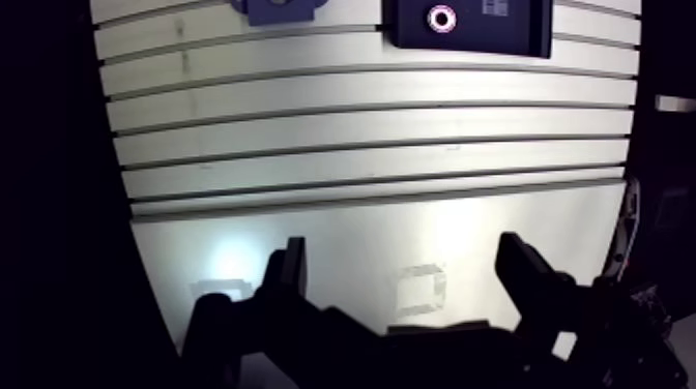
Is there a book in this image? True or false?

false

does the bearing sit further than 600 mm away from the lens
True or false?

false

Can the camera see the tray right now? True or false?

true

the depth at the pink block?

not in frame

